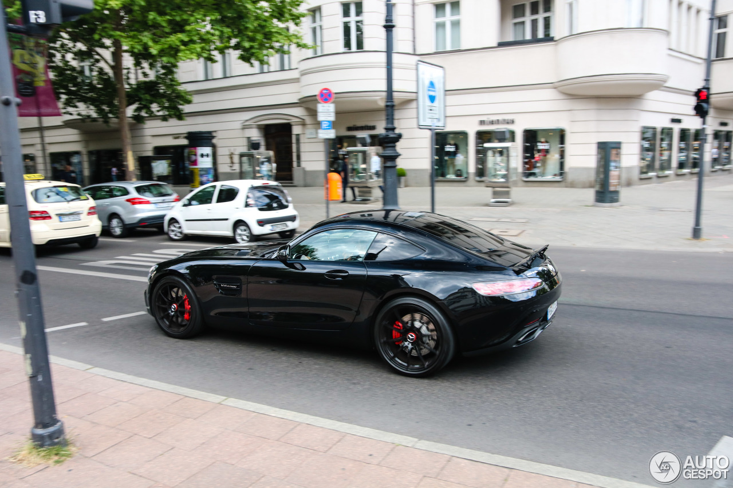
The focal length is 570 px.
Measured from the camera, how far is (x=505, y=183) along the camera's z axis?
59.5 feet

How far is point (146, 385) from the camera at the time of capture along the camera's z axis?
474 centimetres

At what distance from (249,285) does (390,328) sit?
155 cm

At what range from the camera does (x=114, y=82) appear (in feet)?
74.4

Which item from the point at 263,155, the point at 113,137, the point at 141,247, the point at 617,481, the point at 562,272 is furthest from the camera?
the point at 113,137

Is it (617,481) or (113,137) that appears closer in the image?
(617,481)

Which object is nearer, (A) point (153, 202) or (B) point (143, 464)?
(B) point (143, 464)

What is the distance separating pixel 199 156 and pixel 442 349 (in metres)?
19.3

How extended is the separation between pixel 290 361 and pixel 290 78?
941 inches

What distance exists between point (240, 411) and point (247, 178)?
21668mm

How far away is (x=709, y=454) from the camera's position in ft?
11.6

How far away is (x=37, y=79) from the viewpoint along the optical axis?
194 inches

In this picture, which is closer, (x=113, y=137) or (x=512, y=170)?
(x=512, y=170)

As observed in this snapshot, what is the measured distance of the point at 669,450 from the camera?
359 centimetres

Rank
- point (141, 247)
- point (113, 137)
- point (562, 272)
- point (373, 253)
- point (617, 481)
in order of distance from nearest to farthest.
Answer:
point (617, 481)
point (373, 253)
point (562, 272)
point (141, 247)
point (113, 137)

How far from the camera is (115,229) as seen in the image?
598 inches

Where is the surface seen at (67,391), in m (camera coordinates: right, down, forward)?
(-2.43, 1.20, 4.64)

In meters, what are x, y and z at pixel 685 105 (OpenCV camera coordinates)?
(14.80, -6.42, 26.39)

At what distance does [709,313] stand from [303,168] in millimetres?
22876

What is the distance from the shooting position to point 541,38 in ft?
77.8

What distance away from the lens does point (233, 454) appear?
359 cm

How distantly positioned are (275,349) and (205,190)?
8.81 metres

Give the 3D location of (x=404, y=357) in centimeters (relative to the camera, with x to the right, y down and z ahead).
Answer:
(33, 98, 494)
